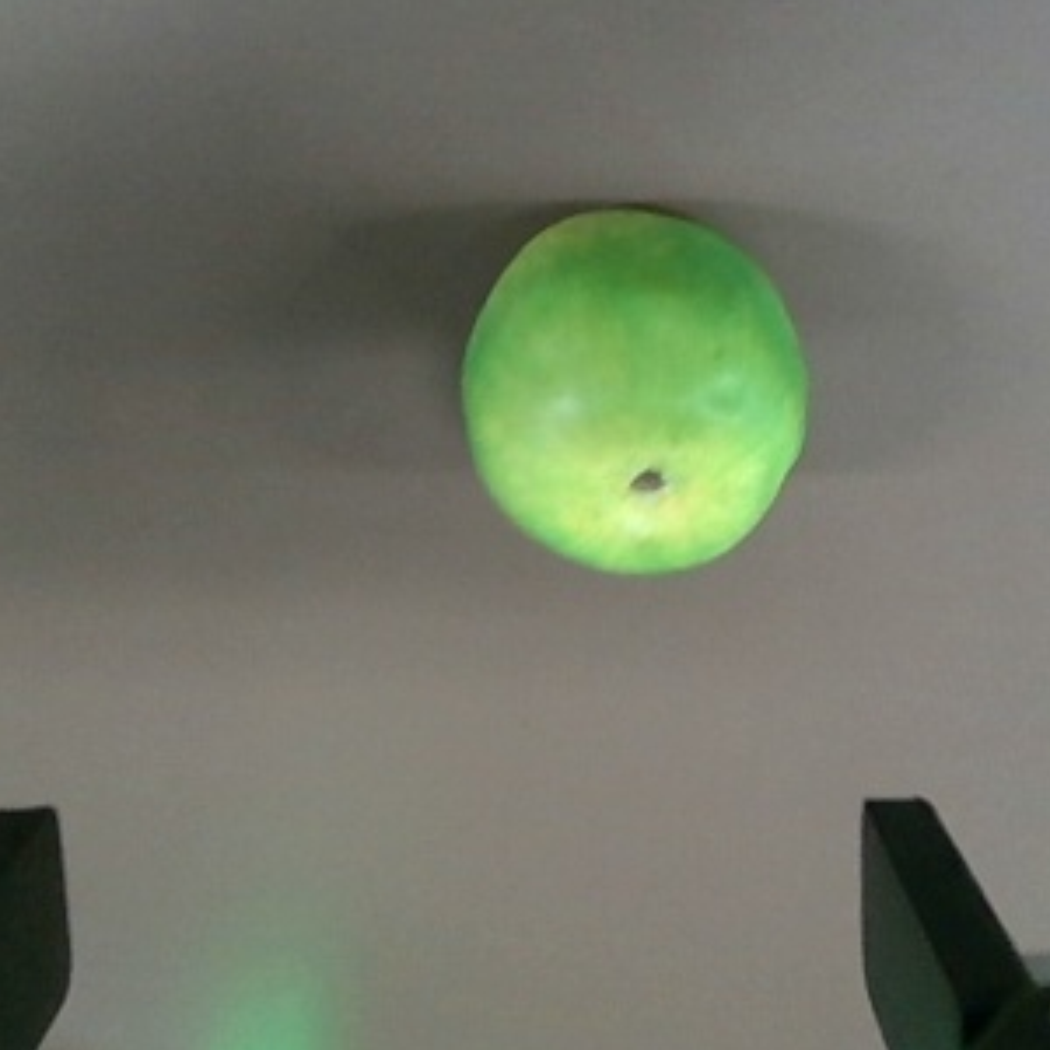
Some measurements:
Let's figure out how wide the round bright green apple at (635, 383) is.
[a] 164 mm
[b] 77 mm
b
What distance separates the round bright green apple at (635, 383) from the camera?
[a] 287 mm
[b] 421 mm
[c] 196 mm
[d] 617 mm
a
